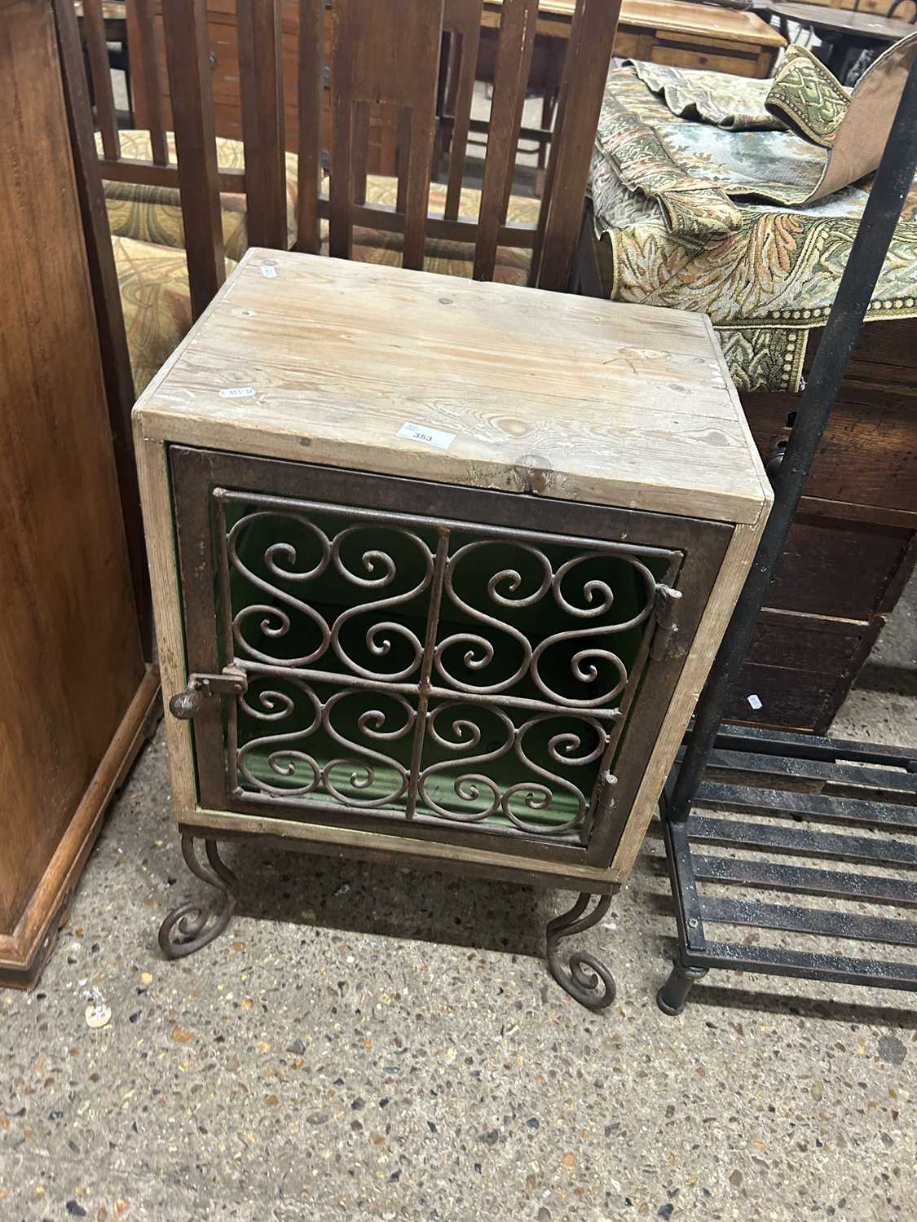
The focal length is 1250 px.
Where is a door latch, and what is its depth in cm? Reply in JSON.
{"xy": [205, 689], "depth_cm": 102.5}
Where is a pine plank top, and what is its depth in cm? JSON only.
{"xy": [462, 385], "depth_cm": 99.4}
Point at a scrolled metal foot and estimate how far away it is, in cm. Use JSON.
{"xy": [581, 963], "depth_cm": 125.1}
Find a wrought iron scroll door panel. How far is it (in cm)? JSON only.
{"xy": [430, 652], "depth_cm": 100.4}
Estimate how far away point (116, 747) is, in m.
1.363
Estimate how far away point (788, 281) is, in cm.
116.2
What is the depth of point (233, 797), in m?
1.103
